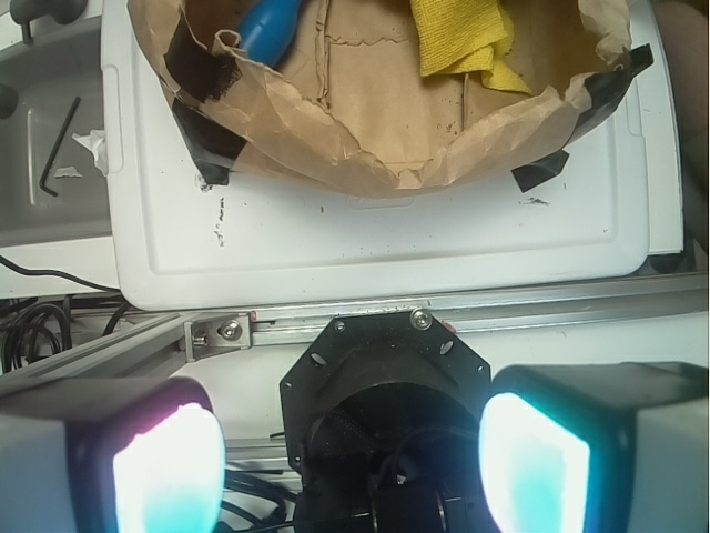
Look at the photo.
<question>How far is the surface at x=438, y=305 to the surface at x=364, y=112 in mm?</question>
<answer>166</answer>
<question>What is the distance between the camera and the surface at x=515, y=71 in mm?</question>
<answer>273</answer>
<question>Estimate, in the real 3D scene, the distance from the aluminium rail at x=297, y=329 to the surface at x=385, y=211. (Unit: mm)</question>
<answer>119</answer>
